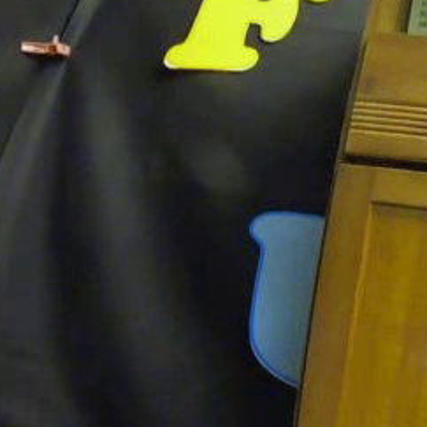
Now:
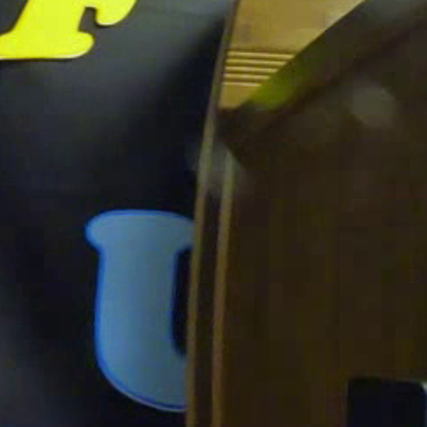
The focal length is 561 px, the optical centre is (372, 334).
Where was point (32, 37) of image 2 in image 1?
[203, 50]
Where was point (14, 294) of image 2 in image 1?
[182, 276]
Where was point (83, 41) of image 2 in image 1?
[250, 55]
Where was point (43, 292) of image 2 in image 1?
[207, 277]
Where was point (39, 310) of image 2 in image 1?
[203, 291]
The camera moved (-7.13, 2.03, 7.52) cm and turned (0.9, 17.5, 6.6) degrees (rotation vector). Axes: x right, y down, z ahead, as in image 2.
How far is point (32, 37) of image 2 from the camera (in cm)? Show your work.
Match in image 1: (203, 50)
Lens distortion: too large to triangulate
Depth ≈ 67.7 cm
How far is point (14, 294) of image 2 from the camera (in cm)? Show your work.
Match in image 1: (182, 276)
Lens distortion: too large to triangulate
Depth ≈ 67.6 cm
